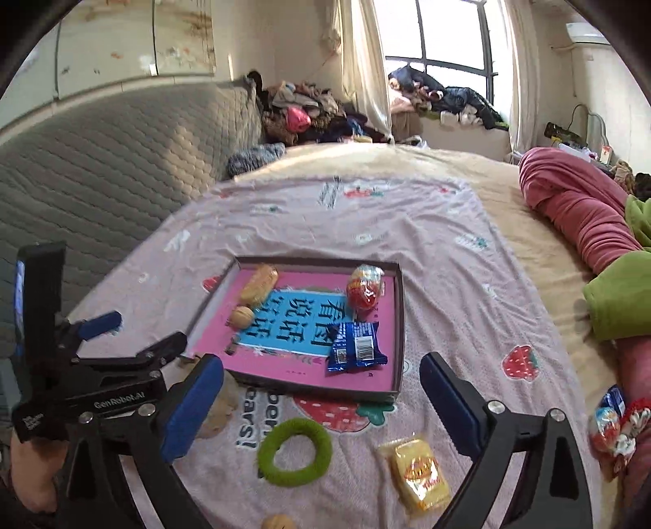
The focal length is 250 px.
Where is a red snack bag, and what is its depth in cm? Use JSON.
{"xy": [365, 287], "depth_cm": 34.0}
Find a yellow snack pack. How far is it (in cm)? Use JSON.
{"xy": [419, 472], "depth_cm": 16.9}
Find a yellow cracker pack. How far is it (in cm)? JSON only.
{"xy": [259, 284], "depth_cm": 39.6}
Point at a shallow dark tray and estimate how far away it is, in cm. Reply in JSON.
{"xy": [401, 322], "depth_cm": 31.9}
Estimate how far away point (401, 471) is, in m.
0.174
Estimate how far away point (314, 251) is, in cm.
47.7
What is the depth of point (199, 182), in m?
0.956
